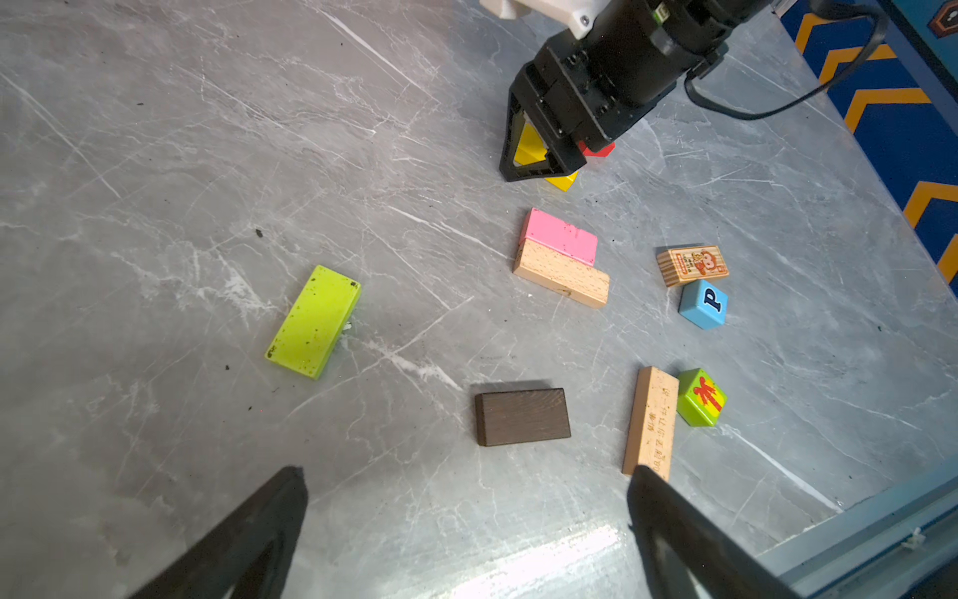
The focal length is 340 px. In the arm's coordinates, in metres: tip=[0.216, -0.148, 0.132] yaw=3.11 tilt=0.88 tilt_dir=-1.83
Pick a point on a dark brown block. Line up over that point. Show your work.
Dark brown block: pixel (523, 416)
Going straight down, the gripper lands at: (411, 462)
Offset right in the picture ≈ 0.068 m
Offset up in the picture ≈ 0.025 m
Picture right, in the arm's axes = (cos(yaw), sin(yaw)) = (cos(3.11), sin(3.11)) = (-1.000, 0.032)
Picture up, in the arm's axes = (-sin(yaw), cos(yaw)) = (-0.032, -1.000)
Move = offset right × picture right + offset up × picture up = 0.068 × (-1.000, 0.032) + 0.025 × (-0.032, -1.000) = (-0.069, -0.023) m
Goal = tip + move = (0.216, -0.148) + (-0.069, -0.023) = (0.147, -0.171) m
Length of the move = √((-0.069)² + (-0.023)²) = 0.073 m
Lined up to begin with (within 0.02 m)? 0.073 ≥ 0.02, so no
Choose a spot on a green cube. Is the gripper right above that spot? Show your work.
Green cube: pixel (701, 397)
Going straight down, the gripper lands at: (411, 462)
Offset right in the picture ≈ 0.210 m
Offset up in the picture ≈ 0.038 m
Picture right, in the arm's axes = (cos(yaw), sin(yaw)) = (cos(3.11), sin(3.11)) = (-1.000, 0.032)
Picture up, in the arm's axes = (-sin(yaw), cos(yaw)) = (-0.032, -1.000)
Move = offset right × picture right + offset up × picture up = 0.210 × (-1.000, 0.032) + 0.038 × (-0.032, -1.000) = (-0.211, -0.031) m
Goal = tip + move = (0.216, -0.148) + (-0.211, -0.031) = (0.005, -0.179) m
Length of the move = √((-0.211)² + (-0.031)²) = 0.213 m
Lined up (within 0.02 m)? 0.213 ≥ 0.02, so no
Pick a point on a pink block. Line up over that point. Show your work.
Pink block: pixel (560, 236)
Going straight down, the gripper lands at: (411, 462)
Offset right in the picture ≈ 0.109 m
Offset up in the picture ≈ 0.154 m
Picture right, in the arm's axes = (cos(yaw), sin(yaw)) = (cos(3.11), sin(3.11)) = (-1.000, 0.032)
Picture up, in the arm's axes = (-sin(yaw), cos(yaw)) = (-0.032, -1.000)
Move = offset right × picture right + offset up × picture up = 0.109 × (-1.000, 0.032) + 0.154 × (-0.032, -1.000) = (-0.114, -0.151) m
Goal = tip + move = (0.216, -0.148) + (-0.114, -0.151) = (0.102, -0.299) m
Length of the move = √((-0.114)² + (-0.151)²) = 0.189 m
Lined up to begin with (within 0.02 m)? 0.189 ≥ 0.02, so no
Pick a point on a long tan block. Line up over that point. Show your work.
Long tan block: pixel (650, 422)
Going straight down, the gripper lands at: (411, 462)
Offset right in the picture ≈ 0.165 m
Offset up in the picture ≈ 0.021 m
Picture right, in the arm's axes = (cos(yaw), sin(yaw)) = (cos(3.11), sin(3.11)) = (-1.000, 0.032)
Picture up, in the arm's axes = (-sin(yaw), cos(yaw)) = (-0.032, -1.000)
Move = offset right × picture right + offset up × picture up = 0.165 × (-1.000, 0.032) + 0.021 × (-0.032, -1.000) = (-0.166, -0.016) m
Goal = tip + move = (0.216, -0.148) + (-0.166, -0.016) = (0.050, -0.164) m
Length of the move = √((-0.166)² + (-0.016)²) = 0.167 m
Lined up to begin with (within 0.02 m)? 0.167 ≥ 0.02, so no
